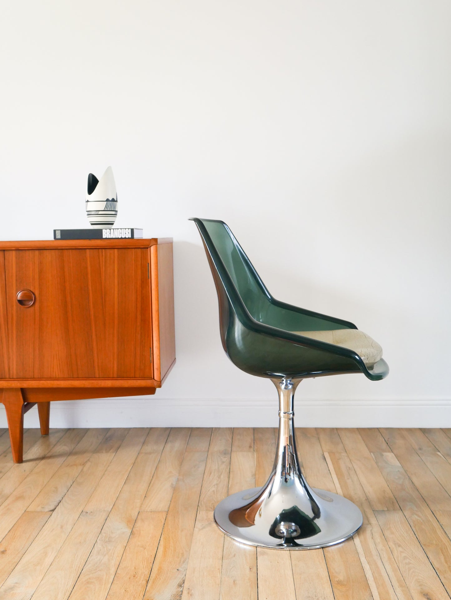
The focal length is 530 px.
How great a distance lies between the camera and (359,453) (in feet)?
6.70

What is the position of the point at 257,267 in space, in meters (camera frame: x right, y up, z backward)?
(0.14, 0.14, -2.30)

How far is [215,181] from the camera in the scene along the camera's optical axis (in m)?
2.27

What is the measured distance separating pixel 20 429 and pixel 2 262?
2.07 ft

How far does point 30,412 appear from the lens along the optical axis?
2381mm

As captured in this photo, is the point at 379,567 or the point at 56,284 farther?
the point at 56,284

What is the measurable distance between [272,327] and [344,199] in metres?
1.09

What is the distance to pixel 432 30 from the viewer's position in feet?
7.07

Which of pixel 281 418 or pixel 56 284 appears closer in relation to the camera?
pixel 281 418

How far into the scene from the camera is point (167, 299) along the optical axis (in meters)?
2.12

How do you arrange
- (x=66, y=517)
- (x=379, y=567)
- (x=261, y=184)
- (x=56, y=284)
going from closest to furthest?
(x=379, y=567) → (x=66, y=517) → (x=56, y=284) → (x=261, y=184)

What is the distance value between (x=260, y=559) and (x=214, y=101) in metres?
1.74

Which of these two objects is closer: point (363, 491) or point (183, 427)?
point (363, 491)

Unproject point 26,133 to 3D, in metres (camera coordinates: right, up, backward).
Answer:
(-0.86, 0.72, -2.29)

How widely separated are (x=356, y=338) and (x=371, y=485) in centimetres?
50

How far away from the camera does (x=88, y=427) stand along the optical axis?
2.38 m

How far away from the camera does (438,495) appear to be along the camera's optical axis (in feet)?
5.51

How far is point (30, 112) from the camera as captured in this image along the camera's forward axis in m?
2.28

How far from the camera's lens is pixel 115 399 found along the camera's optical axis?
2367mm

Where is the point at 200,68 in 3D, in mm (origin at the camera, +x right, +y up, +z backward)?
(-103, 968, -2209)

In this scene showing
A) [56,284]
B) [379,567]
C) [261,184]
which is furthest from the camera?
[261,184]

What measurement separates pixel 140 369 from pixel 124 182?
34.2 inches

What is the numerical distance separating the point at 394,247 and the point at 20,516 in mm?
1743
